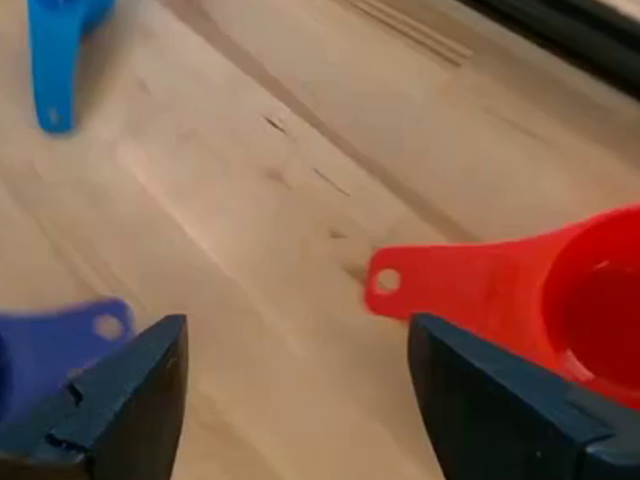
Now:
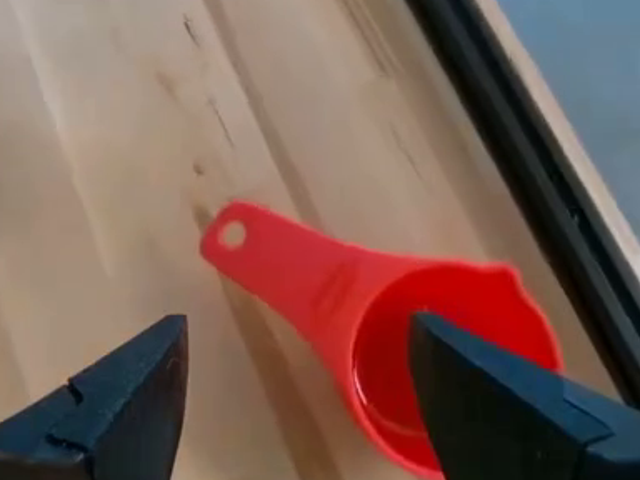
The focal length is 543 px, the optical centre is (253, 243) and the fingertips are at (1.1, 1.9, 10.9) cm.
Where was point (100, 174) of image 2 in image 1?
[260, 276]
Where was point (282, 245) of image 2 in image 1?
[435, 271]
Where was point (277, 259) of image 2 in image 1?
[435, 284]
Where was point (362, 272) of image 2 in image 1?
[521, 262]
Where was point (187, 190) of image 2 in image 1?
[333, 256]
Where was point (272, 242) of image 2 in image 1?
[424, 272]
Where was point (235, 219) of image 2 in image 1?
[382, 267]
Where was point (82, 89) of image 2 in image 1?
[214, 214]
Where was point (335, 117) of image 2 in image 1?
[431, 129]
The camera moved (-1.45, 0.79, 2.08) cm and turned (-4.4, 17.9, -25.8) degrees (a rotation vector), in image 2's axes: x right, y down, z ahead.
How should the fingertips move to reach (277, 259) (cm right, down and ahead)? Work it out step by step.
Same point in image 1: (435, 284)
Lens distortion: small
With the camera's turn undone = (435, 284) rotated by (4.4, -17.9, 25.8) degrees = (239, 277)
Disparity in x = 239 - 277 = -38 px
Pixels from centre = 239 - 253 = -14 px
Depth = (focal length × move right - pixels from centre × move ahead) / disparity = (543 × (-1.45) - (-14) × 2.08) / (-38) = (-787.35 - (-29.12)) / (-38) = -758.23 / (-38) = 20.0 cm
Right of the camera = (x - centre x) × depth / focal length = (277 - 253) × 20.0 / 543 = 0.9 cm
Down from the camera = (y - centre y) × depth / focal length = (259 - 243) × 20.0 / 543 = 0.6 cm
From the fingertips = (right, down, depth) - fingertips = (0.9, 0.6, 20.0) - (1.1, 1.9, 10.9) = (-0.2, -1.3, 9.1) cm
Would the fingertips close on that exact spot? no
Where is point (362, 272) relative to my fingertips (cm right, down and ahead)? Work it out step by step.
Same point in image 1: (521, 262)
Lens distortion: small
With the camera's turn undone = (521, 262) rotated by (4.4, -17.9, 25.8) degrees = (315, 290)
Disparity in x = 315 - 362 = -47 px
Pixels from centre = 315 - 253 = 62 px
Depth = (focal length × move right - pixels from centre × move ahead) / disparity = (543 × (-1.45) - 62 × 2.08) / (-47) = (-787.35 - 128.96) / (-47) = -916.31 / (-47) = 19.5 cm
Right of the camera = (x - centre x) × depth / focal length = (362 - 253) × 19.5 / 543 = 3.9 cm
Down from the camera = (y - centre y) × depth / focal length = (272 - 243) × 19.5 / 543 = 1.0 cm
From the fingertips = (right, down, depth) - fingertips = (3.9, 1.0, 19.5) - (1.1, 1.9, 10.9) = (2.8, -0.9, 8.6) cm
Would the fingertips close on that exact spot? no
